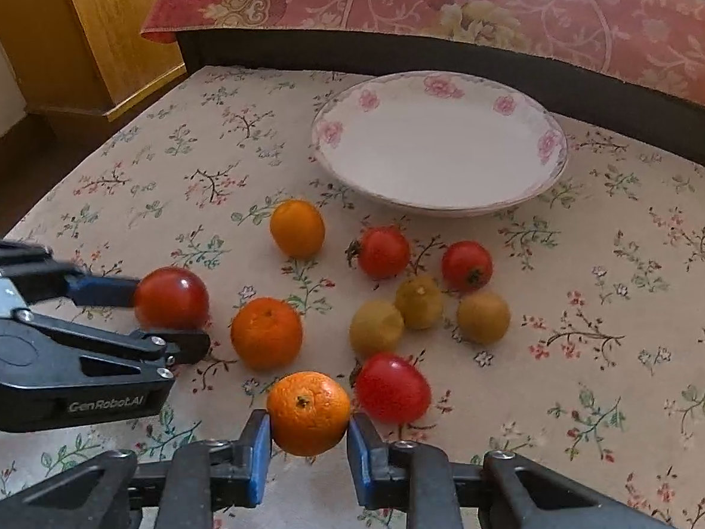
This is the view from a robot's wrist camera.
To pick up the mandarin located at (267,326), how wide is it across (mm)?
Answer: 35 mm.
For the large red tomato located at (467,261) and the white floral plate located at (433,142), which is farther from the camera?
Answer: The white floral plate.
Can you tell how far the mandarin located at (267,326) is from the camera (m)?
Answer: 0.211 m.
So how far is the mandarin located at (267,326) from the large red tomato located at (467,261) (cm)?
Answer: 10.8 cm.
